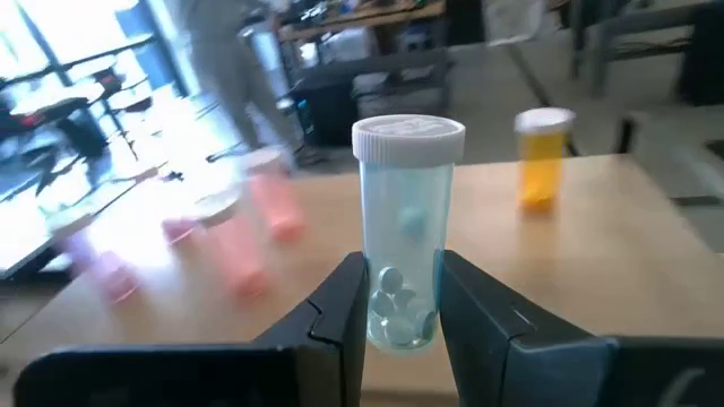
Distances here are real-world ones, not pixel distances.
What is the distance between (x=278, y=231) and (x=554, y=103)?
328.1cm

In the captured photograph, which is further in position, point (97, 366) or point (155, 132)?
point (155, 132)

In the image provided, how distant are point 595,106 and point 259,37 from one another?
2.831 m

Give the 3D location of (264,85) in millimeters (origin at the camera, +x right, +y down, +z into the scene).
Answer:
(-706, -793, 2439)

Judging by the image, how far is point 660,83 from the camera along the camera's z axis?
2.788 m

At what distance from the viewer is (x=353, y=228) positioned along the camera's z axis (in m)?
0.265

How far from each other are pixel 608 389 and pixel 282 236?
241 mm

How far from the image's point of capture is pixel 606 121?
8.477ft

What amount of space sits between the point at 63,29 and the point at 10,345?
4.406 m

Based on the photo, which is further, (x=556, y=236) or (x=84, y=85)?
(x=84, y=85)

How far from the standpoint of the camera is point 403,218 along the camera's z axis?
0.310ft

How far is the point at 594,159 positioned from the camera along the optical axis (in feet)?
0.922

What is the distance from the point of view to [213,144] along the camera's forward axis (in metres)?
3.377

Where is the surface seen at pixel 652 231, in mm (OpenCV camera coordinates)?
(162, 16, 209)

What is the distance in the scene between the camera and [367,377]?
6.49 inches

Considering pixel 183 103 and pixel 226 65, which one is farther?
pixel 183 103

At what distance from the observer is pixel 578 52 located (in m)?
3.258

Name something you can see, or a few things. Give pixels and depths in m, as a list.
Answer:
- orange bottle (541, 156): 0.220 m
- white-capped pale green medicine bottle (404, 232): 0.096 m
